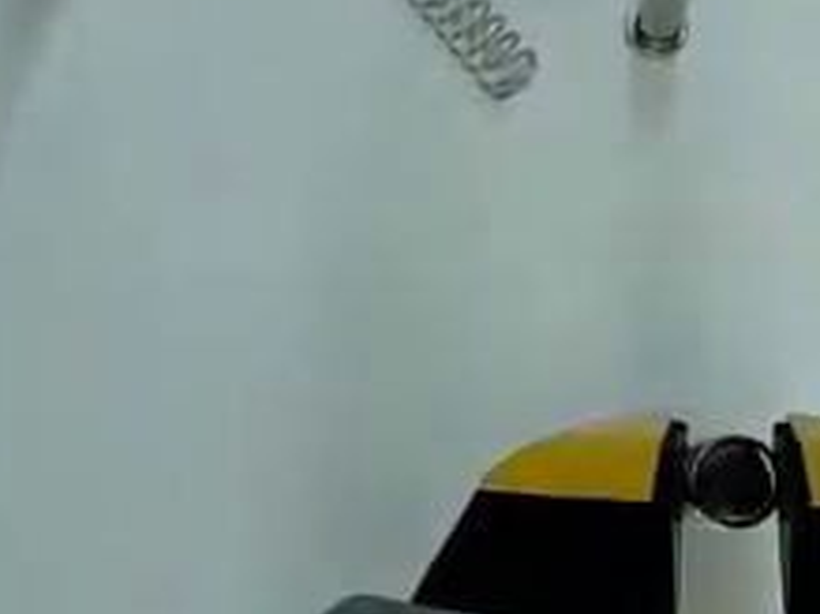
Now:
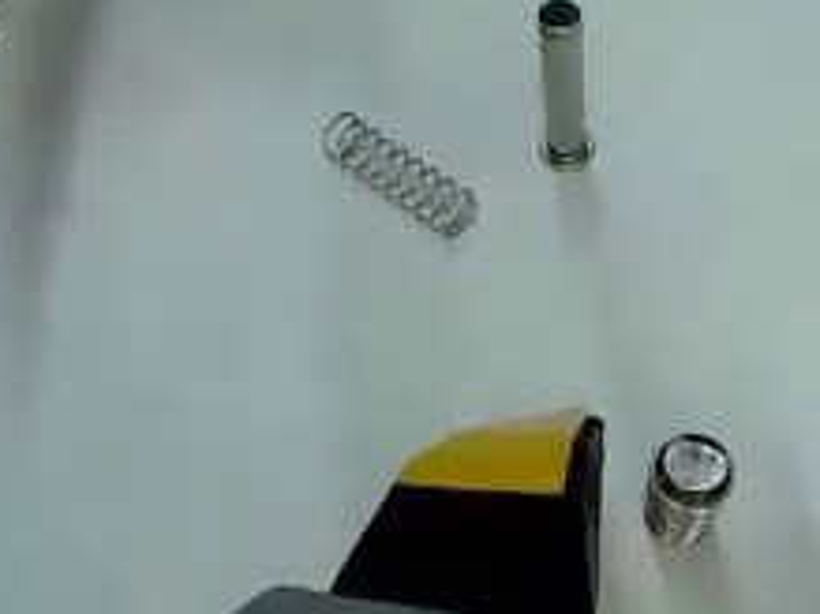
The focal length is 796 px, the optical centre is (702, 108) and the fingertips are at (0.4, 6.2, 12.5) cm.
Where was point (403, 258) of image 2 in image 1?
[441, 106]
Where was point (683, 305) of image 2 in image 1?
[739, 246]
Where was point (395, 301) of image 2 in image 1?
[421, 151]
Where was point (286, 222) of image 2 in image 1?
[323, 31]
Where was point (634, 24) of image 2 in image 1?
out of view
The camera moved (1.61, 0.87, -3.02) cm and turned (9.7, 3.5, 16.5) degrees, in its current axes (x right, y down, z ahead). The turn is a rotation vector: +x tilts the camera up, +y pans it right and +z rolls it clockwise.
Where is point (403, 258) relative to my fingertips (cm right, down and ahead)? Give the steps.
Same point in image 1: (441, 106)
Lens distortion: too large to triangulate
Depth ≈ 21.6 cm
Right of the camera ≈ -8.7 cm
Down from the camera ≈ 4.3 cm
Offset = (right, down, depth) - fingertips = (-8.7, 4.3, 21.6) - (0.4, 6.2, 12.5) = (-9.1, -1.9, 9.1) cm
Between the fingers? no
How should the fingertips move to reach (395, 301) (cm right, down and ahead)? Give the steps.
Same point in image 1: (421, 151)
Lens distortion: too large to triangulate
Depth ≈ 20.7 cm
Right of the camera ≈ -8.6 cm
Down from the camera ≈ 5.4 cm
Offset = (right, down, depth) - fingertips = (-8.6, 5.4, 20.7) - (0.4, 6.2, 12.5) = (-9.0, -0.8, 8.2) cm
Between the fingers? no
